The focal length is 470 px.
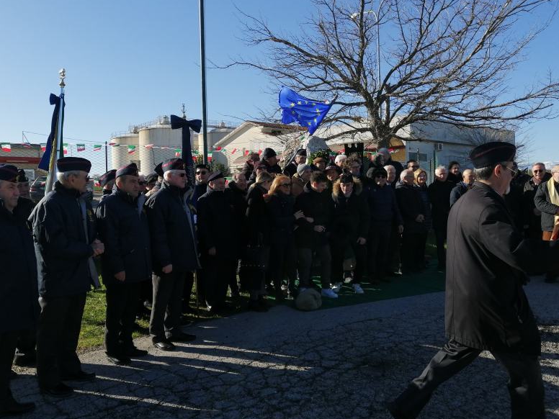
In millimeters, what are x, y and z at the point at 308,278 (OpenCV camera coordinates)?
(450, 1061, 7239)

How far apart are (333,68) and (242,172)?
9.08m

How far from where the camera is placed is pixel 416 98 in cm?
1449

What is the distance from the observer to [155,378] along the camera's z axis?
174 inches

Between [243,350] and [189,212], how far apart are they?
176 cm

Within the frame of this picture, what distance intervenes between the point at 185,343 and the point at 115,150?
44.7 metres

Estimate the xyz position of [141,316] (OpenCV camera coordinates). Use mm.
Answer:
(-1943, 1506, 6585)

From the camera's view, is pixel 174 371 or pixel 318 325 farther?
pixel 318 325

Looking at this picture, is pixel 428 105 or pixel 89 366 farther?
pixel 428 105

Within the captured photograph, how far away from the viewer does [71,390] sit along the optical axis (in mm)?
4079

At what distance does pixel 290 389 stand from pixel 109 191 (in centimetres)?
445

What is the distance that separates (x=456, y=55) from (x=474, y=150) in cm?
1188

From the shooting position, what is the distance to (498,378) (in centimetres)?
419

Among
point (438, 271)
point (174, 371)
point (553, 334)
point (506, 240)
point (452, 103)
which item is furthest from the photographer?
point (452, 103)

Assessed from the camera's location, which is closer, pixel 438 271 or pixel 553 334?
pixel 553 334

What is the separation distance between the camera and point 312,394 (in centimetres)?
395

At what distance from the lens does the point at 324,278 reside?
735cm

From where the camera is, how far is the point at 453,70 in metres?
13.5

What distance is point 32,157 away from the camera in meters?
33.1

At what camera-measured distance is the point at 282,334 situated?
5559mm

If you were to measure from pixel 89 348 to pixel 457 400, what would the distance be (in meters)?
3.92

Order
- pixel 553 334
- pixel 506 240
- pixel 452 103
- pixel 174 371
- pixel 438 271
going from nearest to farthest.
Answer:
1. pixel 506 240
2. pixel 174 371
3. pixel 553 334
4. pixel 438 271
5. pixel 452 103

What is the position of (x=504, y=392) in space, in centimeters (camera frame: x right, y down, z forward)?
(187, 152, 393)
